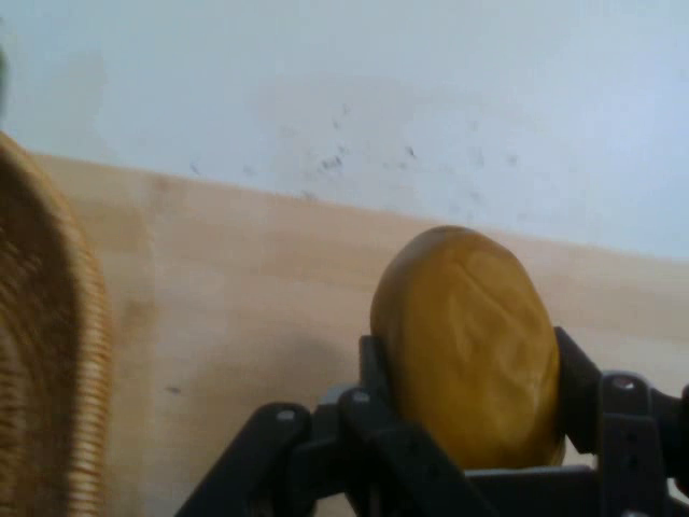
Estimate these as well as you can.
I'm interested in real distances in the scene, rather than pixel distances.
Operator: how far is it point [626, 129] to point [94, 165]
Robot: approx. 30.1cm
Operator: what is distance of point [50, 41] to the camera
Robot: approx. 36.3cm
Operator: I want to know how far point [214, 337] is from point [50, 41].
Robot: approx. 19.9cm
